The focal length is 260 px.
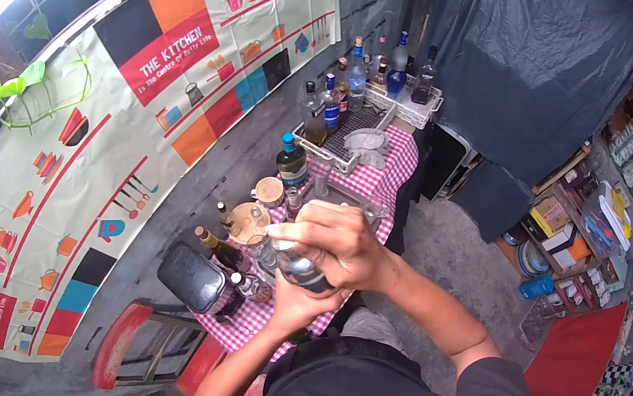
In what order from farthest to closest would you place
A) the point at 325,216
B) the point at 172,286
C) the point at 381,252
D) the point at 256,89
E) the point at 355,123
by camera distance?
the point at 355,123 → the point at 256,89 → the point at 172,286 → the point at 381,252 → the point at 325,216

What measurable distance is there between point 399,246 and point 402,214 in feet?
0.753

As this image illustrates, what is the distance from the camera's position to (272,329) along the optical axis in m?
0.350

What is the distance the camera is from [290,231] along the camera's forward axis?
0.260 m

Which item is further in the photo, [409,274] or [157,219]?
[157,219]

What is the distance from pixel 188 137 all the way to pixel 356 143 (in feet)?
1.860

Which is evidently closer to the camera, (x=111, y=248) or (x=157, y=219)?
(x=111, y=248)

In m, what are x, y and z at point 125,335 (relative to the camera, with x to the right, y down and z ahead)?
(-0.646, 0.472, 0.625)

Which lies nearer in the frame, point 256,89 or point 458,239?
point 256,89

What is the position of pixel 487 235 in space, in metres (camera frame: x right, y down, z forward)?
(1.278, 0.269, 1.630)

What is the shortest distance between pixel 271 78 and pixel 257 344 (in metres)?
0.675

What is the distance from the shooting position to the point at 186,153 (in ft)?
1.949

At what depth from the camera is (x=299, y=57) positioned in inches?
29.37

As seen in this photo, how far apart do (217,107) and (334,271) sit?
51.6 cm

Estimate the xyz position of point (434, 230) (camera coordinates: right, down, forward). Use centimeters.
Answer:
(81.2, 22.1, 167.0)

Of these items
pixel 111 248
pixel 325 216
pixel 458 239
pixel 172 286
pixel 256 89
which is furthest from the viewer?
pixel 458 239

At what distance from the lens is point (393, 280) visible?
308mm

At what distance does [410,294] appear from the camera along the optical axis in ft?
1.012

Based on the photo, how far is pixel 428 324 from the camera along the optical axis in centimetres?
32.1

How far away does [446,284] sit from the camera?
5.076ft

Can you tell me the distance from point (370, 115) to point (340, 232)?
97.0 centimetres

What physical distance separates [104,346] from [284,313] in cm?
72.5

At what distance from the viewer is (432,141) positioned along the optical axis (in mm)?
1396
